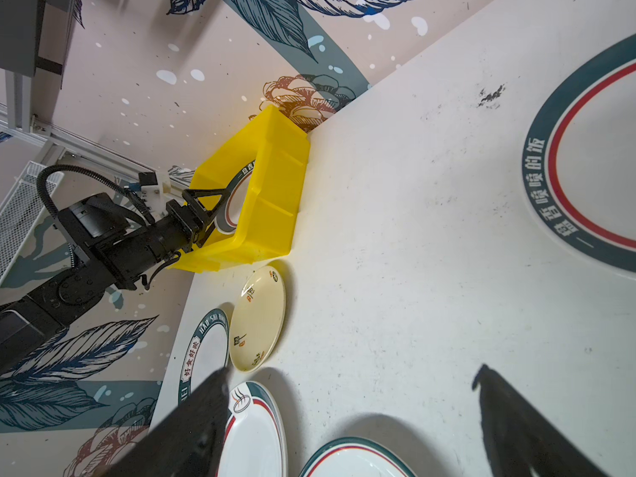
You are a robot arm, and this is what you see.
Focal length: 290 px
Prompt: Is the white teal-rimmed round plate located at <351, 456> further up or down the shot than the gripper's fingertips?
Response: Down.

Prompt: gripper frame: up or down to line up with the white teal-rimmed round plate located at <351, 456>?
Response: Down.

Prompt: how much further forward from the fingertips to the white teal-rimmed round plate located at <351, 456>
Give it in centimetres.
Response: 7.8 centimetres.

